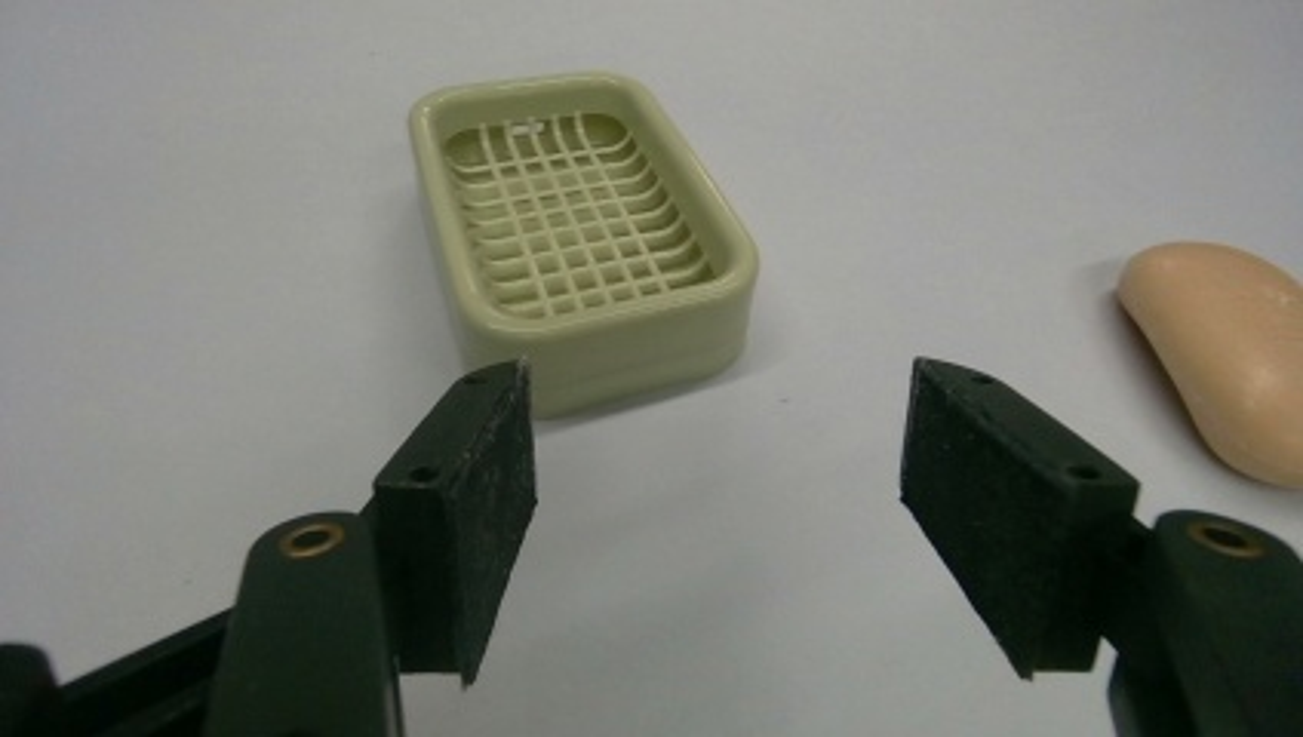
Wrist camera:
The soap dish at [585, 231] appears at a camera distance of 8.4 inches.
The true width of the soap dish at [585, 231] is 3.3 inches.
